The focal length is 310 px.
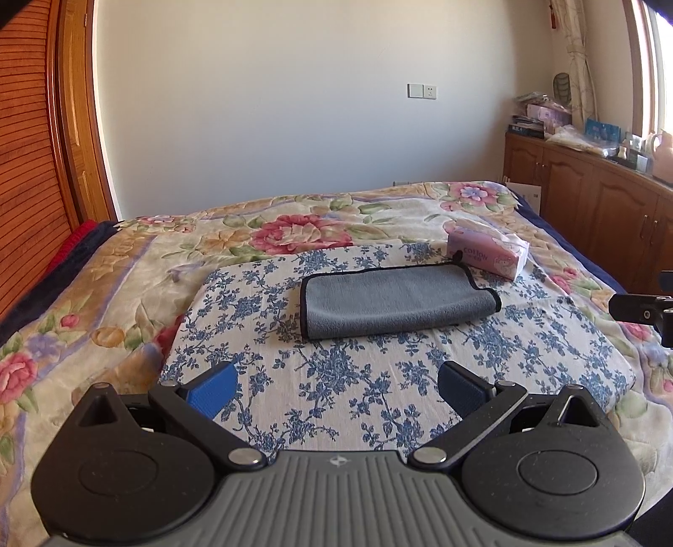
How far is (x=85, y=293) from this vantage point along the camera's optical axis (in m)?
0.495

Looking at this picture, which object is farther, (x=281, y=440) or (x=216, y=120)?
(x=216, y=120)

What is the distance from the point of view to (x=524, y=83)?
131.8 centimetres

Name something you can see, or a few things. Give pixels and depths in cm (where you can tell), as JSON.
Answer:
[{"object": "wooden headboard", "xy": [25, 168]}, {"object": "floral blanket", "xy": [105, 274], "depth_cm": 55.5}, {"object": "grey towel", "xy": [396, 301], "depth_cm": 44.8}, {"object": "pink tissue pack", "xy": [488, 253], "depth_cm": 50.7}]

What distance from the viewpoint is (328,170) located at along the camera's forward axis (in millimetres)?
1574

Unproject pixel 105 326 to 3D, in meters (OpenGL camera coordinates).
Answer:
(-0.422, -0.062, -0.446)

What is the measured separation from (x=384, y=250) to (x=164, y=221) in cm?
69.8

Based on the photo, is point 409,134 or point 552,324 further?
point 409,134

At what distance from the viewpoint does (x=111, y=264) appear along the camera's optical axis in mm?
589

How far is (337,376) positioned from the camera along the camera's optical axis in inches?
13.38

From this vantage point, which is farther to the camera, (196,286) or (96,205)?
(96,205)

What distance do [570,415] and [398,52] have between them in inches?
68.67

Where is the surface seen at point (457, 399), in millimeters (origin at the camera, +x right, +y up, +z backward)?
(48, -44, -117)

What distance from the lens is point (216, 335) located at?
0.410 m

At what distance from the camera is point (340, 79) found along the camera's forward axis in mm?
1315

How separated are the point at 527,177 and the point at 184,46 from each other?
6.437 ft

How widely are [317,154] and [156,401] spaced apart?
1625 mm

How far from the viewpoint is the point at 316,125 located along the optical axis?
4.716 feet
